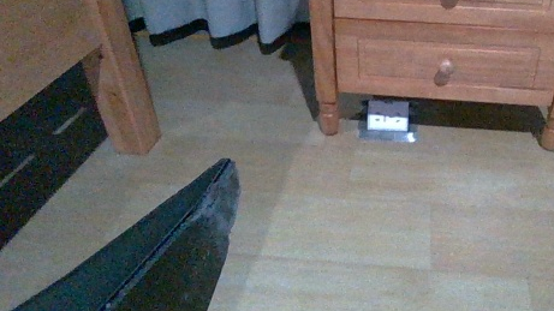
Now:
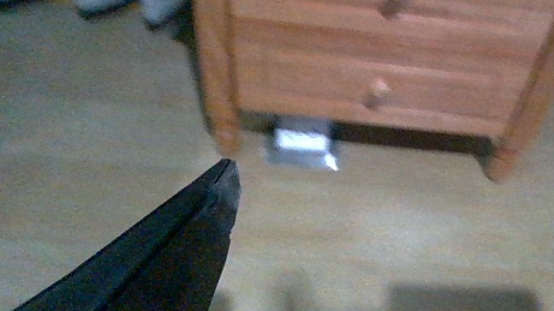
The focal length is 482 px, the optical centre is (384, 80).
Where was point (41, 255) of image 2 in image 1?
hidden
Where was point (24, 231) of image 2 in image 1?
hidden
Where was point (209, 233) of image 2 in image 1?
on the gripper
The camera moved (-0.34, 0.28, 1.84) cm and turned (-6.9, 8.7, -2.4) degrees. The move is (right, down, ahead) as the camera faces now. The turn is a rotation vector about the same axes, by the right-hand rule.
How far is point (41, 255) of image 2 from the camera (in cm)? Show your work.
Same point in image 1: hidden, so can't triangulate
Estimated depth: about 55.6 cm
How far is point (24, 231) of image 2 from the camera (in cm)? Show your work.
Same point in image 1: hidden, so can't triangulate
Estimated depth: about 57.4 cm
